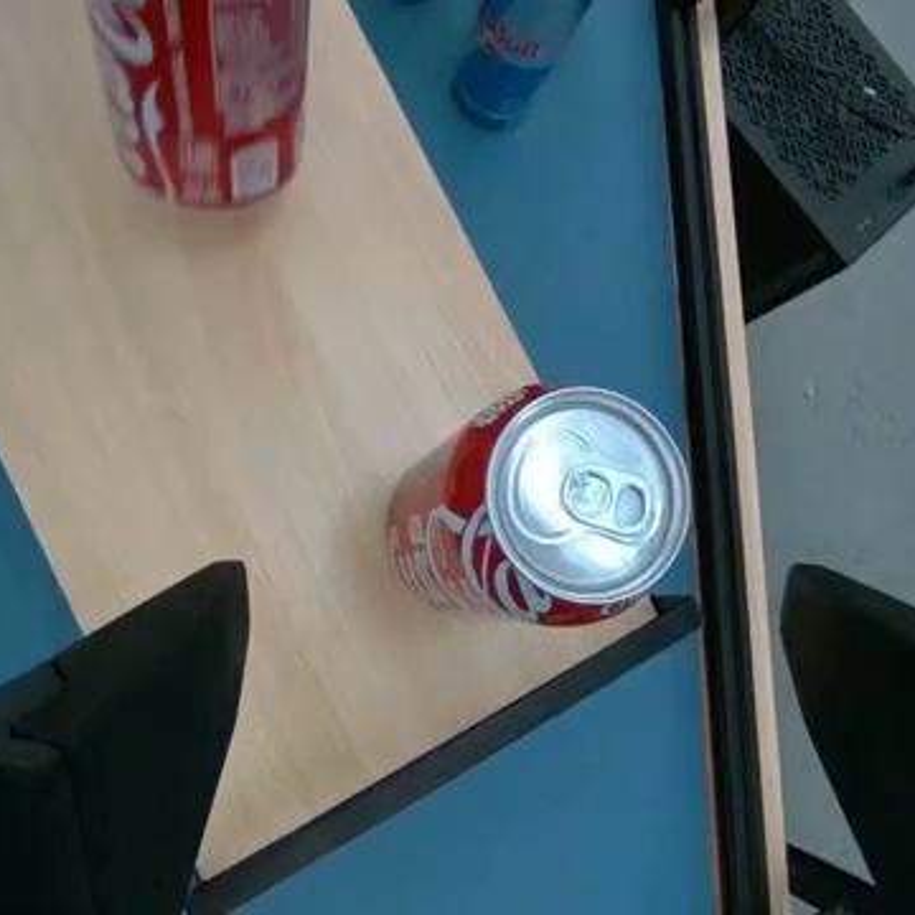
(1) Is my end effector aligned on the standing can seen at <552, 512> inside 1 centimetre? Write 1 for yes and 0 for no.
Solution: 0
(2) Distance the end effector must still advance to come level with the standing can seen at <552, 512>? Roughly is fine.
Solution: About 3 inches.
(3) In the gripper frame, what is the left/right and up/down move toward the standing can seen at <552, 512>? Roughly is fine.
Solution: 1 inch to the right, 1 inch down.
